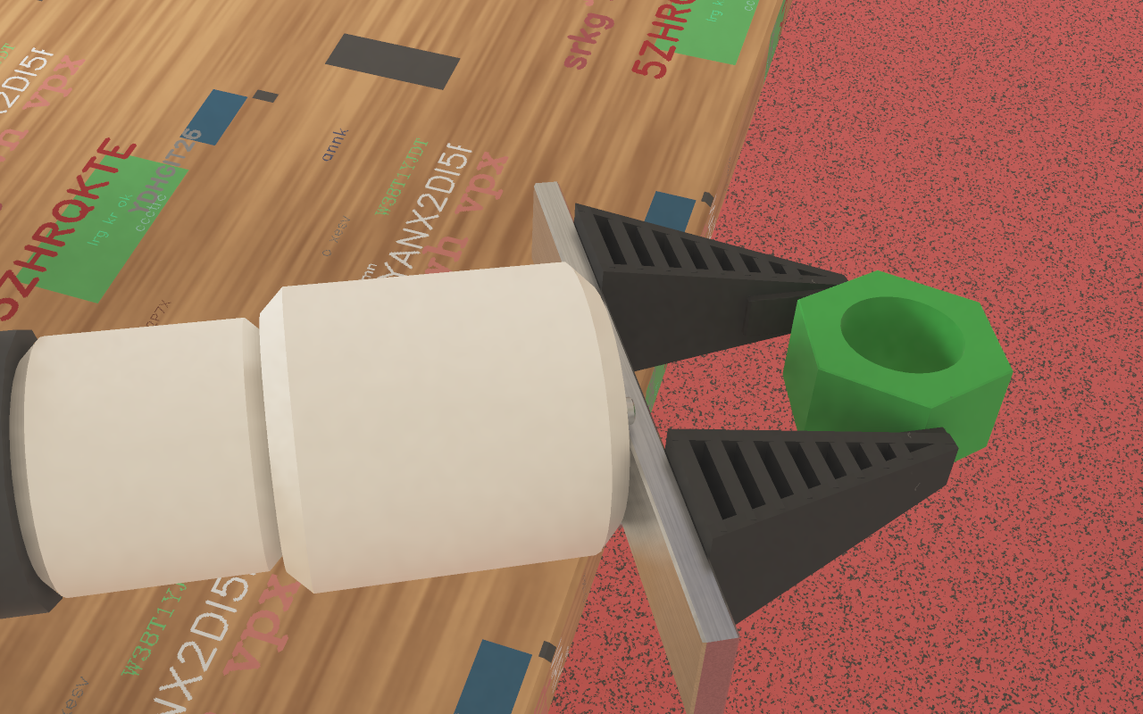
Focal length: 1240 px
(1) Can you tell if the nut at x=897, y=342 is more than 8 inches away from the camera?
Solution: Yes
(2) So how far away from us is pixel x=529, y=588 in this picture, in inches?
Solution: 13.7
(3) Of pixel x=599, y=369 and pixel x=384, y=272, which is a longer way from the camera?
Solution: pixel x=384, y=272
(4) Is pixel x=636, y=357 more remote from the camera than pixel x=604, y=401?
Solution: Yes
